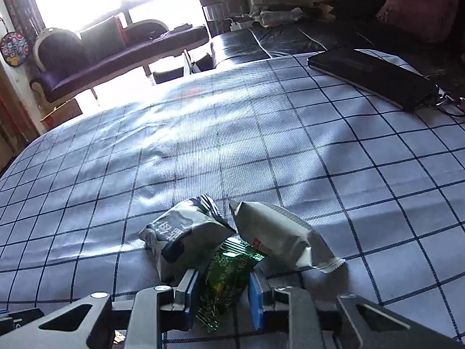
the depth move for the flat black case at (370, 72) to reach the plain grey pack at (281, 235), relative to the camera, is closer
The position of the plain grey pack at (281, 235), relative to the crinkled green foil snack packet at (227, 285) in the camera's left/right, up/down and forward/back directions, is 28mm to the right, 21mm up and 20mm forward.
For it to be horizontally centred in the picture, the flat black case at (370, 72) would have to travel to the left.
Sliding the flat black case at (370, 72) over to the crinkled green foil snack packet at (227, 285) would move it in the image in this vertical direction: down.
